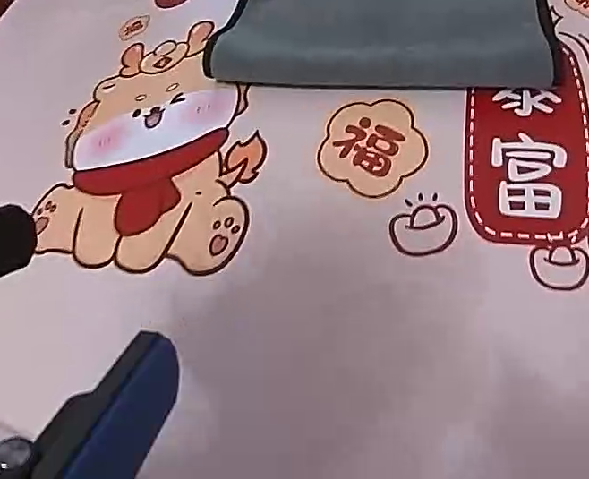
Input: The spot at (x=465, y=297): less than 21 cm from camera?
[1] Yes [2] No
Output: 2
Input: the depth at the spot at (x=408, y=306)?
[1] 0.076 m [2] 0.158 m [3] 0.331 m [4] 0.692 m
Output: 3
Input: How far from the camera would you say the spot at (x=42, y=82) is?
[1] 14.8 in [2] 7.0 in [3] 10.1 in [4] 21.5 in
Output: 4
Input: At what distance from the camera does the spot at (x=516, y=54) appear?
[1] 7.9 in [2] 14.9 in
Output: 2
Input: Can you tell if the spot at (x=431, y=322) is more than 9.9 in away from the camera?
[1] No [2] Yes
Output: 2
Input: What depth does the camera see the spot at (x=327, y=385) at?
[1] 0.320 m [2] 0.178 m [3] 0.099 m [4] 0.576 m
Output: 1
